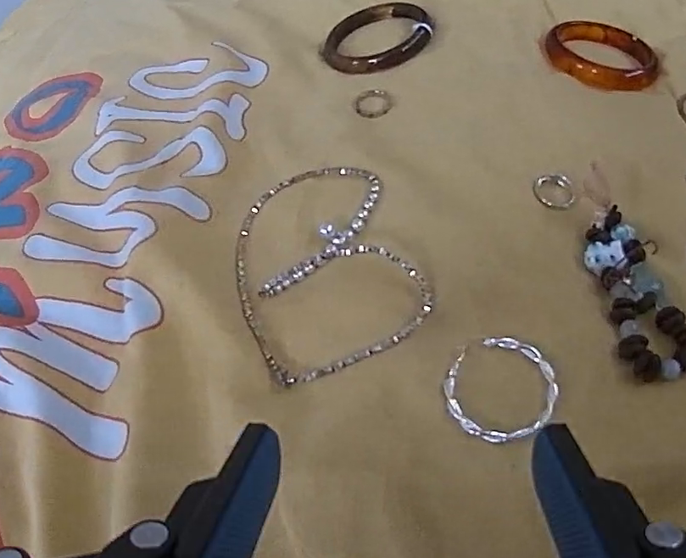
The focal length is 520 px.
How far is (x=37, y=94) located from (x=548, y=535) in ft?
1.554

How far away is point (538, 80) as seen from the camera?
27.3 cm

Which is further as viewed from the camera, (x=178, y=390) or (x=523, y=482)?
(x=178, y=390)

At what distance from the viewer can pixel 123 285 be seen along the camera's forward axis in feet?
0.735

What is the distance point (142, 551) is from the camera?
0.070m

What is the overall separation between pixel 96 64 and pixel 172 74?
104 mm

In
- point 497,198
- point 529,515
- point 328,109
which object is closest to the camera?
point 529,515

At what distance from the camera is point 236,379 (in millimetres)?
189

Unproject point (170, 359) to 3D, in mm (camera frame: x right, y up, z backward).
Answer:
(-69, -31, -198)

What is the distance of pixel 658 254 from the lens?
7.66 inches

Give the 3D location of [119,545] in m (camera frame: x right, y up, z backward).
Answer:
(-0.038, -0.042, -0.071)

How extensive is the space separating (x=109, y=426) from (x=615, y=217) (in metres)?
0.228

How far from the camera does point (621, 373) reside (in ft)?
0.544

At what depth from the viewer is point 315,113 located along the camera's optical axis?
28.9 centimetres

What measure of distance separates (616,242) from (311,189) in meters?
0.141

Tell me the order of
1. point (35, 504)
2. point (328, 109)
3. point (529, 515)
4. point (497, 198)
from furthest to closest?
point (328, 109) > point (497, 198) > point (35, 504) > point (529, 515)

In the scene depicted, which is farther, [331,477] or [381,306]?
[381,306]

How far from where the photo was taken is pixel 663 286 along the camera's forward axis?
0.604 feet

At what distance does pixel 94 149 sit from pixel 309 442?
23.4cm

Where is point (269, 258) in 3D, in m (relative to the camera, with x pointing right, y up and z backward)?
(-0.032, 0.009, -0.225)

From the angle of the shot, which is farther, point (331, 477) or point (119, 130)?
point (119, 130)

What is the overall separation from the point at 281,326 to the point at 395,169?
9.8 cm

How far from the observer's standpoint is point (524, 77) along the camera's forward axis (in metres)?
0.276
